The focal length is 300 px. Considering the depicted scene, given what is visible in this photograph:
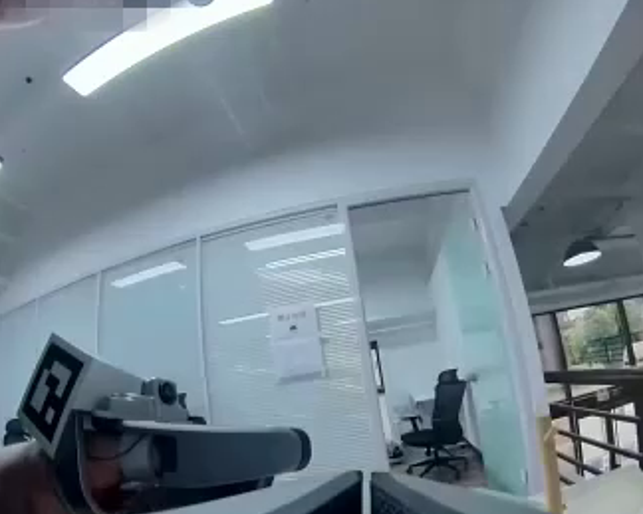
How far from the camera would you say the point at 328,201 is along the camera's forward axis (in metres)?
2.15

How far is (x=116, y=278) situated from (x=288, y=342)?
169.4cm

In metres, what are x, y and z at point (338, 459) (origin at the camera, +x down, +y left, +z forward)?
(1.214, -0.069, 1.544)

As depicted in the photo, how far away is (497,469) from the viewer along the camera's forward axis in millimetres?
1684

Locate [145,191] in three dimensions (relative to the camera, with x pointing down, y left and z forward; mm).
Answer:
(-633, 1575, 2639)

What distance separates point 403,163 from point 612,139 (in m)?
2.92

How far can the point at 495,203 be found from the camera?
1874 millimetres

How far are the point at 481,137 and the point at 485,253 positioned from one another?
0.94 metres

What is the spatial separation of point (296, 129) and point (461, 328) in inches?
87.06

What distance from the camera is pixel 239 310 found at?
6.658 feet

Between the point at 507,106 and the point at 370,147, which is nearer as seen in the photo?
the point at 507,106

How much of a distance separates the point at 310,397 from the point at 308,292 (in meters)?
0.68

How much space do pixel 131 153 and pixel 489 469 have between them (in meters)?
4.46

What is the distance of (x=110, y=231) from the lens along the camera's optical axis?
261.2 cm

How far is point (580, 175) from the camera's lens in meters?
3.24

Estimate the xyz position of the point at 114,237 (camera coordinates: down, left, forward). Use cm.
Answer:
(-25.0, 187.4, 257.2)

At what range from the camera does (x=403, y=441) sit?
2722mm

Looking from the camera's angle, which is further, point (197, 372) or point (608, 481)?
point (197, 372)

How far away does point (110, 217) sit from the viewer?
2671mm

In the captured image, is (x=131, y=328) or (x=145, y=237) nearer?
(x=131, y=328)

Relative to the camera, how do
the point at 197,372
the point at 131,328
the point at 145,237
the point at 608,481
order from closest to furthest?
the point at 608,481 → the point at 197,372 → the point at 131,328 → the point at 145,237

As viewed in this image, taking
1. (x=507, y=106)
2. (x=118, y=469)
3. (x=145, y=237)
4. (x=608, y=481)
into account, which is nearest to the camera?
(x=118, y=469)

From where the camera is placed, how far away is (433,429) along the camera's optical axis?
2723 mm
